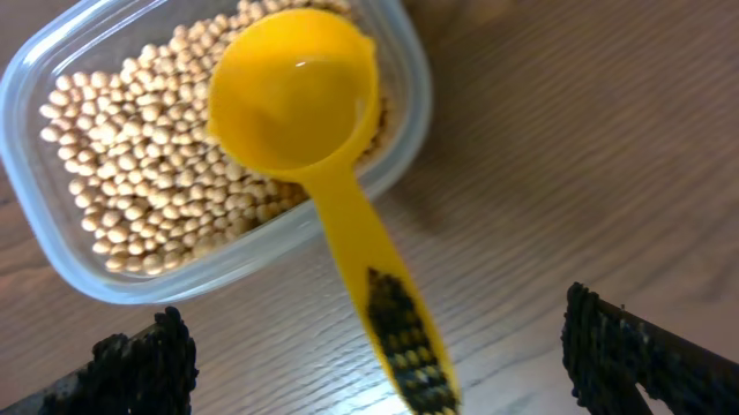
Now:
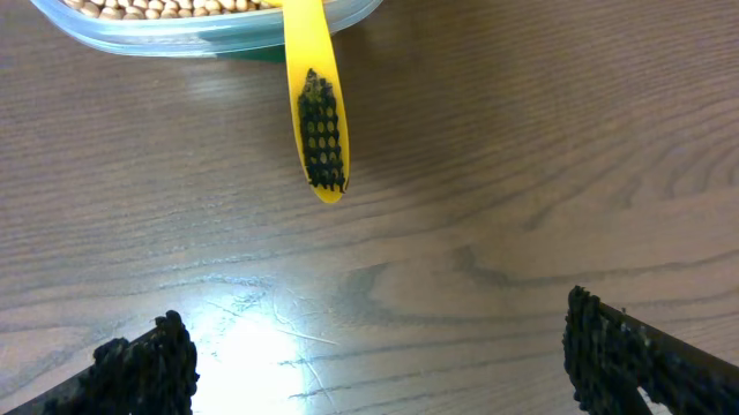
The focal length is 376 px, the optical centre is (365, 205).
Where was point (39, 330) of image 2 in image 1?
out of view
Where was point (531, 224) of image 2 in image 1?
[709, 295]
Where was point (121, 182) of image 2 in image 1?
[221, 380]
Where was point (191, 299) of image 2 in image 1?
out of view
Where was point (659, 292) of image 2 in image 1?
out of view
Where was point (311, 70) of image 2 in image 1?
[370, 270]
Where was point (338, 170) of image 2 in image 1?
[443, 386]
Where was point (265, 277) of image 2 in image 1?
out of view
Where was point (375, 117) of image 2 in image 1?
[457, 228]
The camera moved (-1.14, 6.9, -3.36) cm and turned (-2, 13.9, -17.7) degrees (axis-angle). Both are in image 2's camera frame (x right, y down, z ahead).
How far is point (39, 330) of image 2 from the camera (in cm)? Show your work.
In image 1: out of view, so can't triangulate
Depth by eye ≈ 21.5 cm
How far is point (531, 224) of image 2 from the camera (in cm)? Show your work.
In image 1: (709, 295)
Lens distortion: small
Corrected for the turn = (709, 295) rotated by (2, -13.9, 17.7) degrees = (536, 340)
Parallax in y = 340 - 224 = 116 px
Pixels from centre = 340 - 205 = 135 px
Depth = (focal length × move down - pixels from centre × move ahead) / parallax = (376 × 6.9 - 135 × (-3.36)) / 116 = (2594.4 - (-453.6)) / 116 = 3048 / 116 = 26.3 cm
